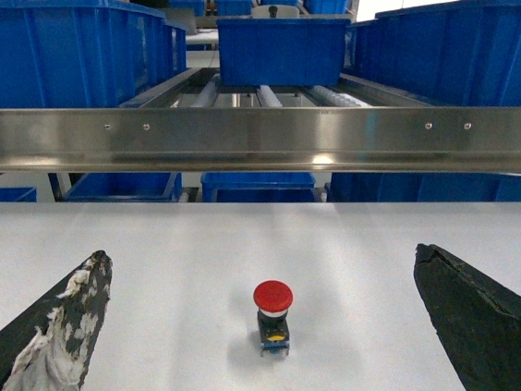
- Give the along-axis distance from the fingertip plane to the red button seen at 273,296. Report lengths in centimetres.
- 17.9 centimetres.
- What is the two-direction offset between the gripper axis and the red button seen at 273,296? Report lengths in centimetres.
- Right: 3.1 centimetres and down: 21.4 centimetres.
